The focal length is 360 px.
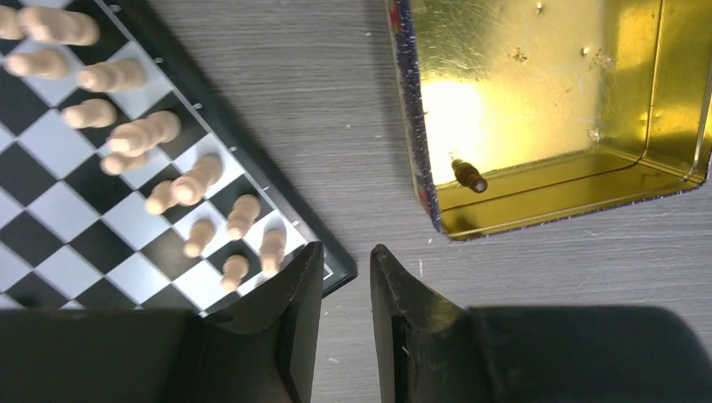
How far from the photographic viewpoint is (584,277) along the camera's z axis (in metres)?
0.30

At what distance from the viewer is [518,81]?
237 millimetres

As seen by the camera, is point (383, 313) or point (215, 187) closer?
point (383, 313)

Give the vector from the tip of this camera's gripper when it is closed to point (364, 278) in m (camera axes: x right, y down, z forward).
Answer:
(0.013, 0.039, 0.138)

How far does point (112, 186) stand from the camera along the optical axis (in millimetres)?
229

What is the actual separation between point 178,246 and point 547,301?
11.76 inches

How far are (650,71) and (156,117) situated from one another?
1.029 ft

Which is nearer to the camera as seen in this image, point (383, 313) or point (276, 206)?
point (383, 313)

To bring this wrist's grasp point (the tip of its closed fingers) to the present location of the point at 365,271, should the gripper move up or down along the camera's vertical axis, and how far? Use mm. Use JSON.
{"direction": "down", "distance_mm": 33}

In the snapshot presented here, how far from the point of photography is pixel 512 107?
244 mm

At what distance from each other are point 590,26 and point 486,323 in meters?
0.27

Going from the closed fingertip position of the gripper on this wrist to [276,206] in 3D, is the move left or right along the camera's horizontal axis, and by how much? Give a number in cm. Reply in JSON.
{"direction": "left", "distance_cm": 4.7}

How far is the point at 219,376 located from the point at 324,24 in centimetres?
21.9

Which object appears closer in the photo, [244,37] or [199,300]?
[244,37]

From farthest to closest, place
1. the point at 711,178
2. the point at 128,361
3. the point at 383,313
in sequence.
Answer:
the point at 711,178
the point at 383,313
the point at 128,361

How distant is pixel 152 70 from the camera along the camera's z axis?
20.6 centimetres

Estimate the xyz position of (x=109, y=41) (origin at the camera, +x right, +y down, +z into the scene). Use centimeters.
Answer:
(-13.4, -9.1, 19.9)

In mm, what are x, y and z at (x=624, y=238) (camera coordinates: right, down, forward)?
(222, 27, 292)

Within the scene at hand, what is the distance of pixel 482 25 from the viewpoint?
223mm

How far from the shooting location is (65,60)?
0.20 meters

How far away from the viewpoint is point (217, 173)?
22.3 centimetres

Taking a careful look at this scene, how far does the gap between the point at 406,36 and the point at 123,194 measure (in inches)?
7.73

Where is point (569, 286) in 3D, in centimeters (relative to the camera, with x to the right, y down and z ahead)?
(18.5, 6.9, 30.6)

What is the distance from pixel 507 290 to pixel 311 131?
208mm

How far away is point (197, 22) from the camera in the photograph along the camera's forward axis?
0.21 m

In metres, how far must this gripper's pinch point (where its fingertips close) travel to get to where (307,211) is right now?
0.11

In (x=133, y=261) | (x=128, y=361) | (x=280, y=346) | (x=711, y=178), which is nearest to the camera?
(x=128, y=361)
